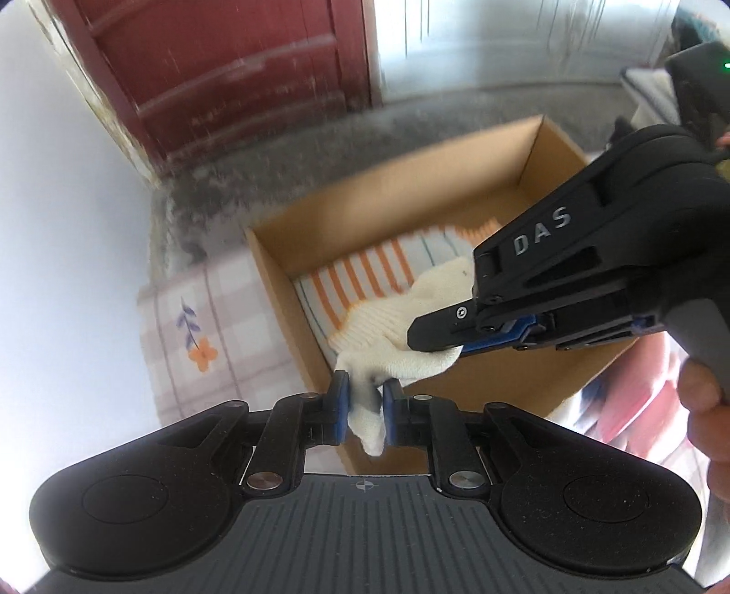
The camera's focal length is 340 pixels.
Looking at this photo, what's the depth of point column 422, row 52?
That's 89.8 centimeters.
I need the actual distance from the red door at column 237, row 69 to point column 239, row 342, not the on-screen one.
It's about 87.1 centimeters.
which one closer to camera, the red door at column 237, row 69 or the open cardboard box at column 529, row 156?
Going with the open cardboard box.
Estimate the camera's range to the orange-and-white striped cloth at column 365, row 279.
Close to 32.5 centimeters.
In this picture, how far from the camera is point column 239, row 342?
Approximately 32.3 centimeters.
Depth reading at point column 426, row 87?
104.4 centimeters from the camera.
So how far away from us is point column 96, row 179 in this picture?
It's roughly 64.5 centimeters from the lens.
